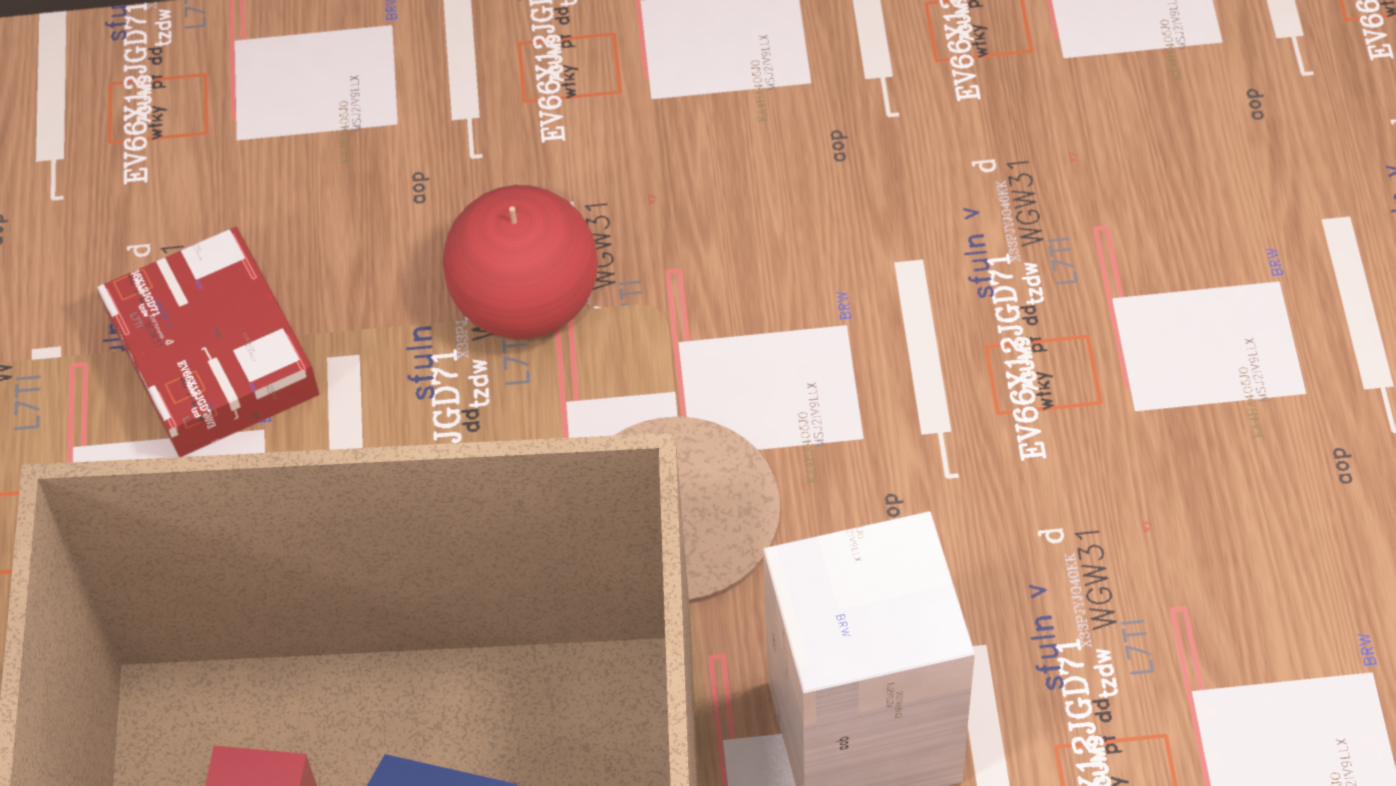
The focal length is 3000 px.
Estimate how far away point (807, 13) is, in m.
1.513
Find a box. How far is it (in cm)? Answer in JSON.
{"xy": [208, 341], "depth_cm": 139.0}
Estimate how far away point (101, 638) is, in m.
1.293
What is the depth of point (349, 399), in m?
1.403
